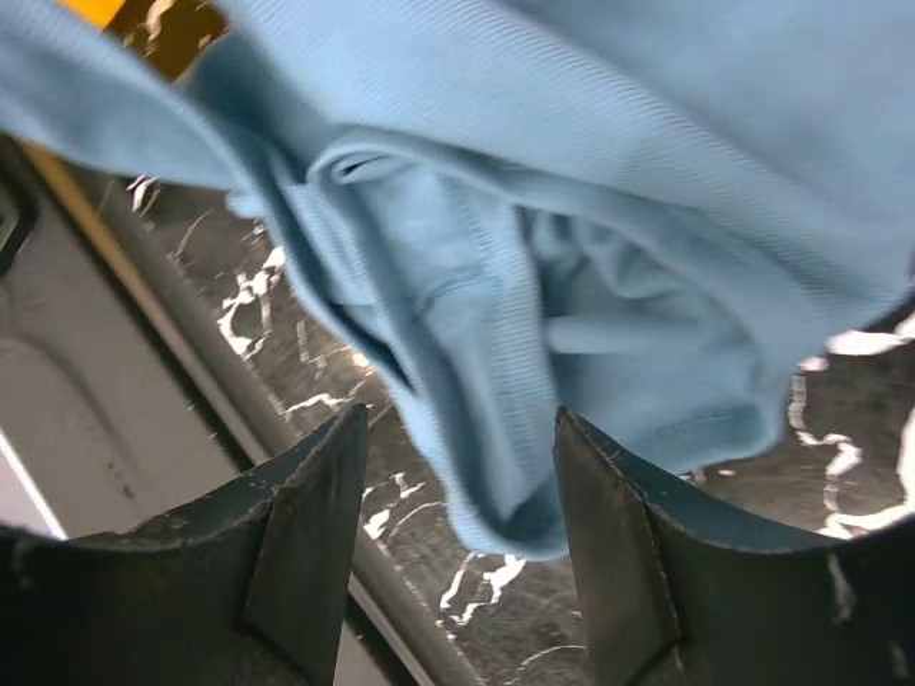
the cloth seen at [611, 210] lateral side relative to the gripper ... right
